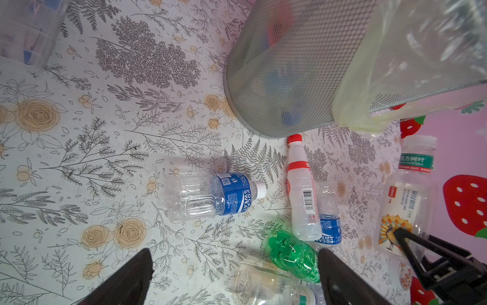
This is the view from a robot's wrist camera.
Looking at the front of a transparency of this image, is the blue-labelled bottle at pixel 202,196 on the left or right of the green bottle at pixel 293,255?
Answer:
Left.
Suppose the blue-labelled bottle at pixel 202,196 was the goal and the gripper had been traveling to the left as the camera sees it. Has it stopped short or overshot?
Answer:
Stopped short.
